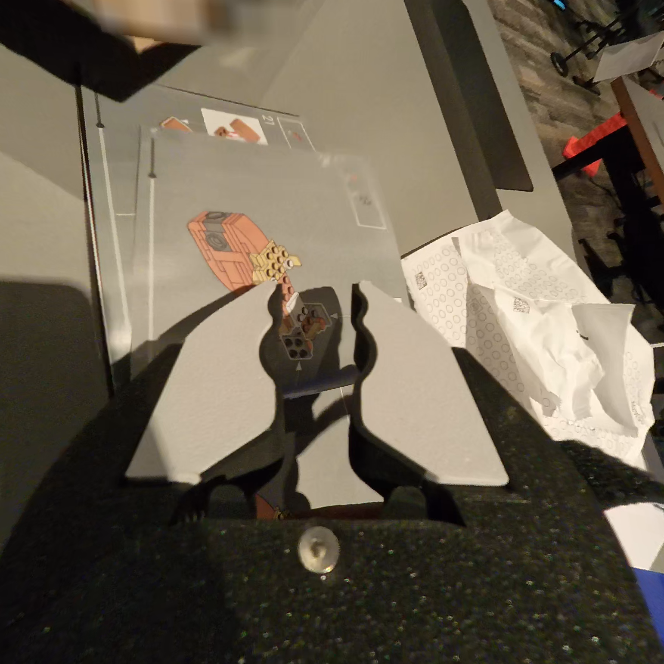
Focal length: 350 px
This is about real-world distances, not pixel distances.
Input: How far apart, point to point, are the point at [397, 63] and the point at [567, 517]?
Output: 36.5 cm.
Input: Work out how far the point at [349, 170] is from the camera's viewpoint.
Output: 19.7 cm.
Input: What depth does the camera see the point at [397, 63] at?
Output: 30.1 cm.
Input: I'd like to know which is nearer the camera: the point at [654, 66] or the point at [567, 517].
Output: The point at [567, 517].
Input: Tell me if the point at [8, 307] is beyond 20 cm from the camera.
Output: No.
